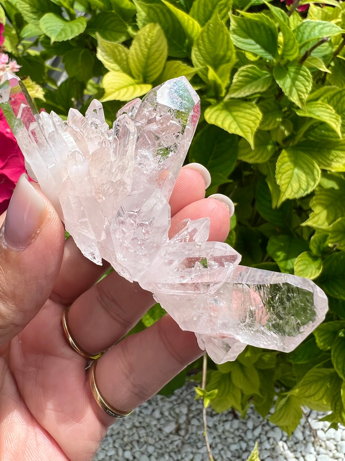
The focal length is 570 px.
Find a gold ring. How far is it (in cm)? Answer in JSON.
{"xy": [100, 398], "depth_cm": 15.5}
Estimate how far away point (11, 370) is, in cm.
15.4
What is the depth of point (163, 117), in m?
0.127
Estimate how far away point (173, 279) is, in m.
0.122
